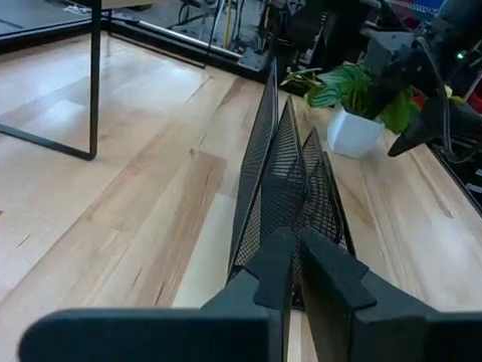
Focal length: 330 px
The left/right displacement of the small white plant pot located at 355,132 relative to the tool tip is 12.8 centimetres to the right.
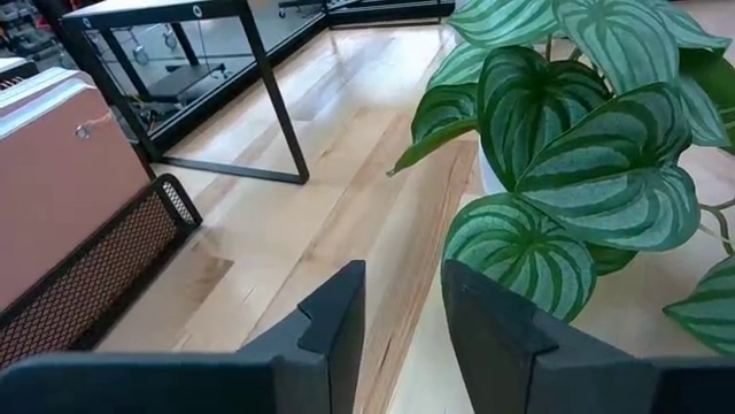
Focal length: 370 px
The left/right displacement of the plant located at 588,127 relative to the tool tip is 7.0 centimetres to the right.
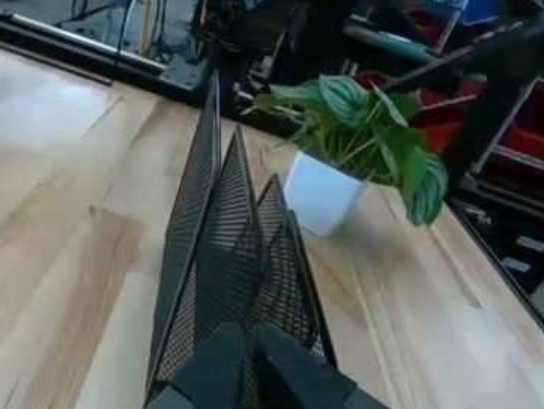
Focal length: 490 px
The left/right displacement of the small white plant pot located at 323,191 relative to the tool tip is 10.7 centimetres to the right.
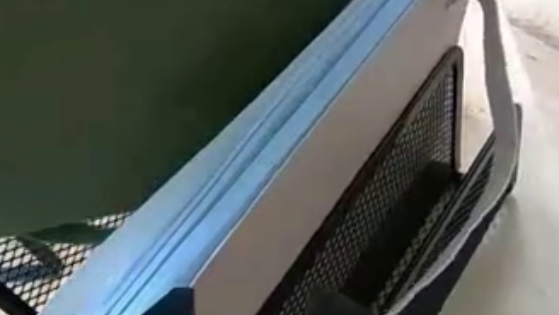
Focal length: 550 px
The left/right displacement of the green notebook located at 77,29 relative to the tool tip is 3.6 centimetres to the left.
